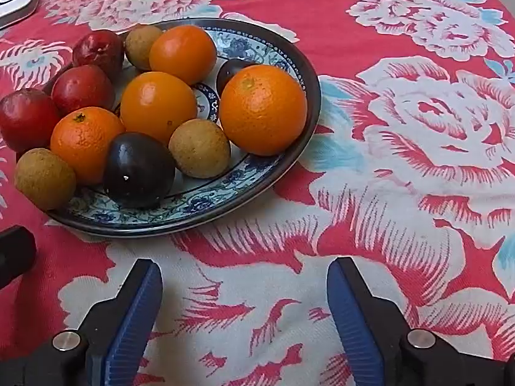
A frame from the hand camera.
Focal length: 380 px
- Hey, how wide's the dark plum at column 140, row 168? Tell me briefly.
- The true width of the dark plum at column 140, row 168 is 1.0 in.
- need width of the orange at column 263, row 104
Tell me briefly.
- The orange at column 263, row 104 has a width of 1.3 in.
- Quick one: depth of the plate? Tell me briefly.
- Measured from the camera, the plate is 5.6 in away.
